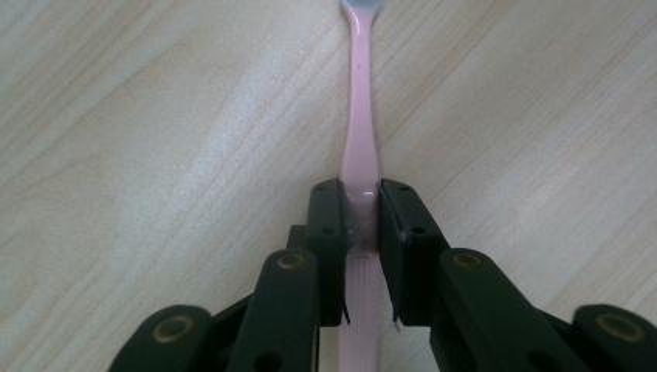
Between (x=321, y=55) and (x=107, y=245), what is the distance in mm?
91

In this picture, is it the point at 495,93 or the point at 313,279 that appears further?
the point at 495,93

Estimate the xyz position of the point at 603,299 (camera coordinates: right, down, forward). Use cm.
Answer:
(10.0, 4.1, 12.1)

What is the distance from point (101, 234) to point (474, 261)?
10.9 cm

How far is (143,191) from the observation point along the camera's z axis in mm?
106

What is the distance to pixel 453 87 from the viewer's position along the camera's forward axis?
110 mm

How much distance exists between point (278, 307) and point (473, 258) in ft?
0.134

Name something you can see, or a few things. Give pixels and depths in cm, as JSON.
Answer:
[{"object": "pink toothbrush", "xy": [360, 146], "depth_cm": 10.2}]

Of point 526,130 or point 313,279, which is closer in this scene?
point 313,279

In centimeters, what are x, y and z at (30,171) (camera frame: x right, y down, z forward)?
(-9.2, -0.5, 10.3)

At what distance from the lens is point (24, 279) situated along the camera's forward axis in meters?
0.106

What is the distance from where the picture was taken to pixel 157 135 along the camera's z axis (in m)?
0.105

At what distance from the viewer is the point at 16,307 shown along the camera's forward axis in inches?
4.20

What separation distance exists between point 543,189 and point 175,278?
127 millimetres

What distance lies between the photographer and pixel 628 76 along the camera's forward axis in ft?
0.374

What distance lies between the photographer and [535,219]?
4.58 inches

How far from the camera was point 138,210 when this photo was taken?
106 millimetres
